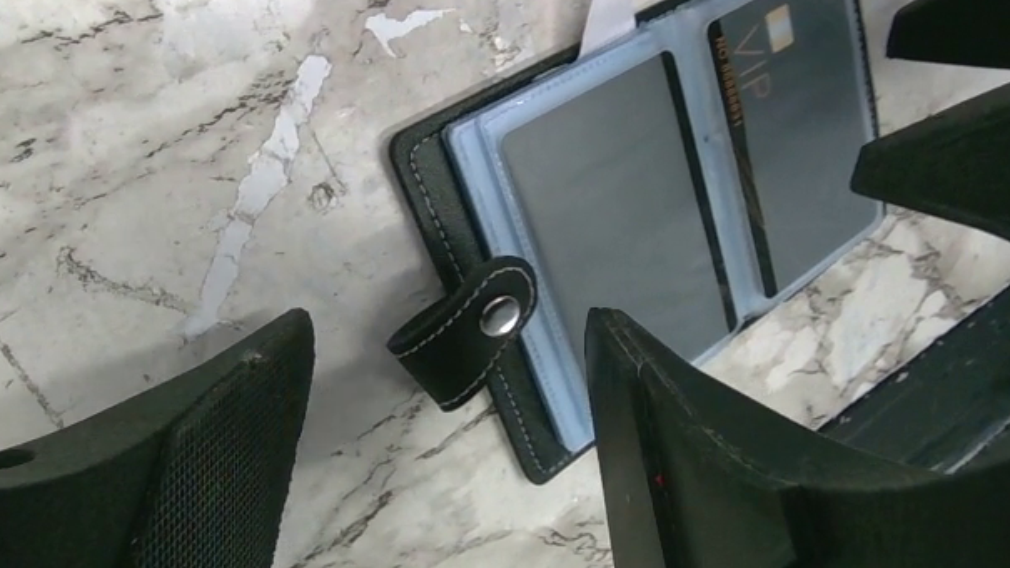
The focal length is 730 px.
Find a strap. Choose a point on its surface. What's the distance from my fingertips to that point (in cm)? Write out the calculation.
Where the fingertips would meet: at (448, 325), depth ≈ 14.9 cm
Strap: at (449, 343), depth ≈ 15.5 cm
Forward = object depth − fingertip depth = 15.5 − 14.9 = 0.6 cm
Right of the fingertips ≈ 0.0 cm
Down from the fingertips ≈ 0.5 cm
Straight-line distance = √(forward² + right² + down²) = √(0.6² + 0.0² + 0.5²) = 0.8 cm
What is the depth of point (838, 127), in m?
0.22
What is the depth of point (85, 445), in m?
0.08
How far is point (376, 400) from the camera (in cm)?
17.0
